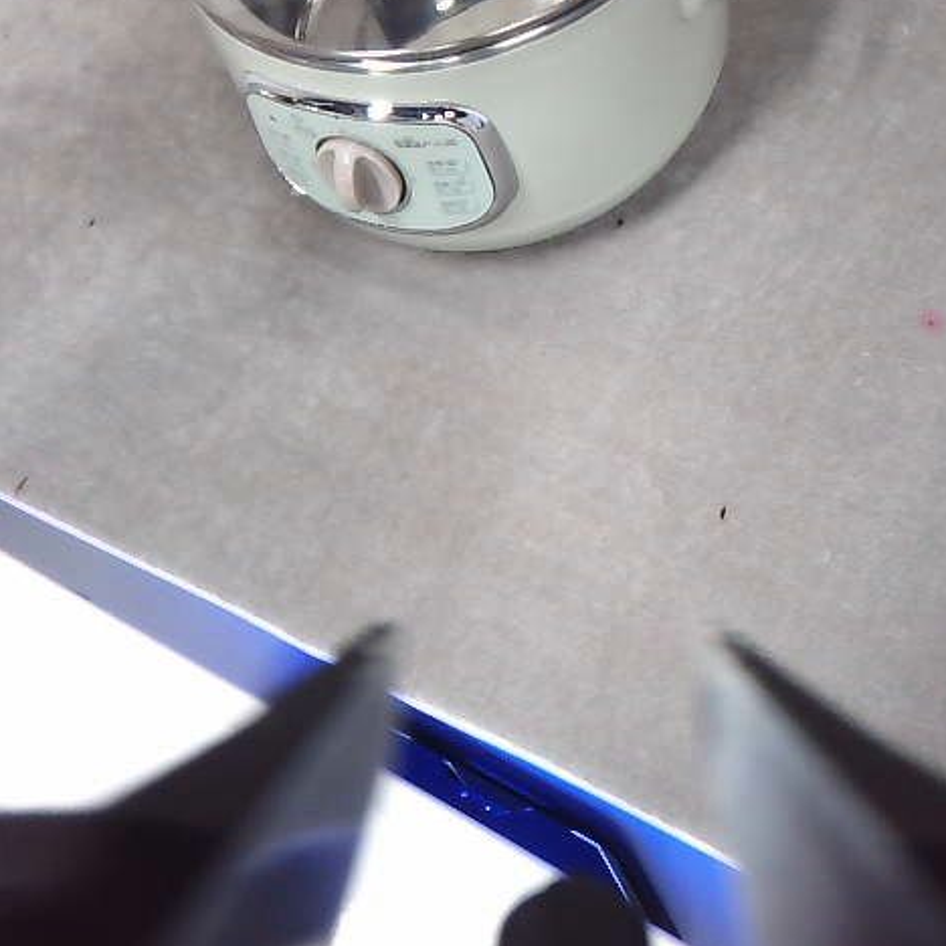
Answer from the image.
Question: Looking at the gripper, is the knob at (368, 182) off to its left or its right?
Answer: left

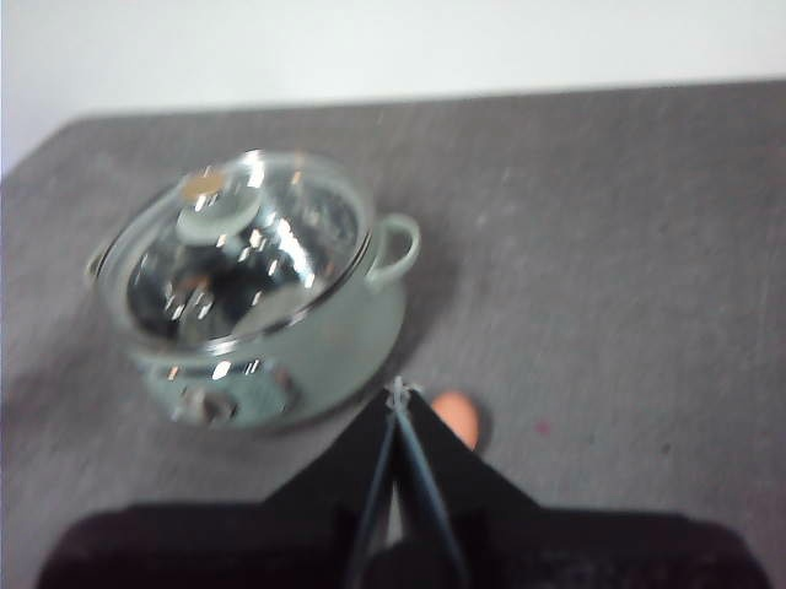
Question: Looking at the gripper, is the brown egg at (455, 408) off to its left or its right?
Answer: right

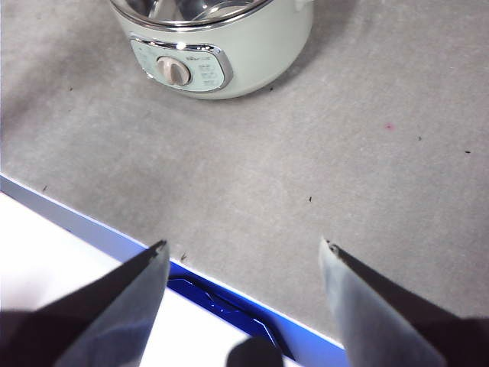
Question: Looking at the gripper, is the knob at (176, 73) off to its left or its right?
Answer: left

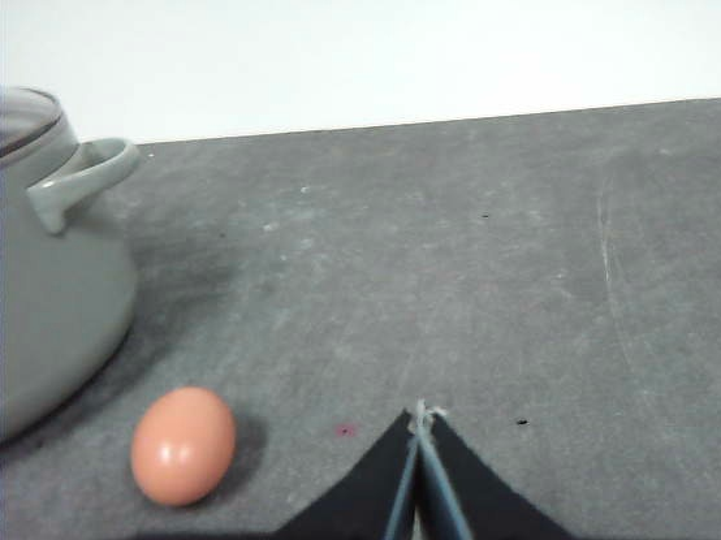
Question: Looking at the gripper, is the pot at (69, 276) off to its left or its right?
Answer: left

